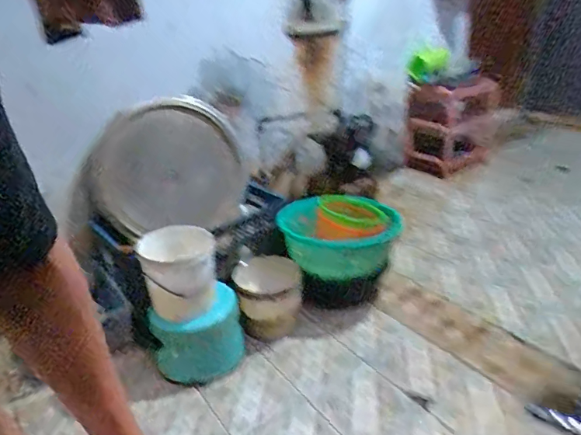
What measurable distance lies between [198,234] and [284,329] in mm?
390

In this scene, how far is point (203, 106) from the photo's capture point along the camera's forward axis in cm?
155.4

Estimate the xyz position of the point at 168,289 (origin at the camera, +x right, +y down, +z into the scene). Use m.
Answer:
(-0.304, 0.180, 1.114)

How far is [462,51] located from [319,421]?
4.933 feet

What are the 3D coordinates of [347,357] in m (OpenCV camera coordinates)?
(0.159, 0.390, 1.237)

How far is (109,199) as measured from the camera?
1.501 m

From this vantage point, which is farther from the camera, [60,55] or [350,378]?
[60,55]

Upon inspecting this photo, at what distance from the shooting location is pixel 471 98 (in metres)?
2.071

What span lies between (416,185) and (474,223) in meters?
0.480

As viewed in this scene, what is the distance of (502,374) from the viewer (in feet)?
3.768

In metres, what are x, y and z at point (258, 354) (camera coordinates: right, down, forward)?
(-0.091, 0.385, 1.250)

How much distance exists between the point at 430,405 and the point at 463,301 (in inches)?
18.14

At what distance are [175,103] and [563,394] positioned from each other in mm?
1408

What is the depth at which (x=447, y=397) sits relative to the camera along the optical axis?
3.522ft

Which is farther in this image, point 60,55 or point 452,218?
point 452,218

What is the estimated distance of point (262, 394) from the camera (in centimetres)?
113.6

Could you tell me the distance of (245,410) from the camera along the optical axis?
1.100 meters

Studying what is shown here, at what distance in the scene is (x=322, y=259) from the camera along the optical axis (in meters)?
1.405

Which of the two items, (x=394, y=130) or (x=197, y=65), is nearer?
(x=197, y=65)

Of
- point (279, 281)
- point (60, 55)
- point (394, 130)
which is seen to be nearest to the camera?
point (279, 281)

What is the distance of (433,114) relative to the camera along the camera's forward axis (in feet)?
7.389

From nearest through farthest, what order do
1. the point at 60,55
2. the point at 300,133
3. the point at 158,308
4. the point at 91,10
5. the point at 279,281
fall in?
the point at 91,10, the point at 158,308, the point at 279,281, the point at 60,55, the point at 300,133

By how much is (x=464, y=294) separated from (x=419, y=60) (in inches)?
42.99
